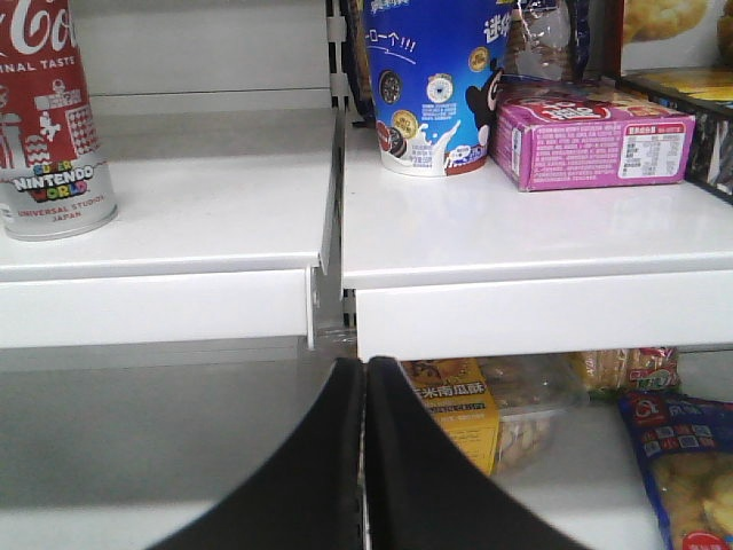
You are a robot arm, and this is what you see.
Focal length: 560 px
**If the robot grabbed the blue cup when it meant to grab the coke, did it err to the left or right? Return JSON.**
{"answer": "right"}

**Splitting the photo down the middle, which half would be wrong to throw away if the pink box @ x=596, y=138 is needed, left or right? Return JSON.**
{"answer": "right"}

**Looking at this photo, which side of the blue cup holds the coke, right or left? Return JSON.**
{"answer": "left"}

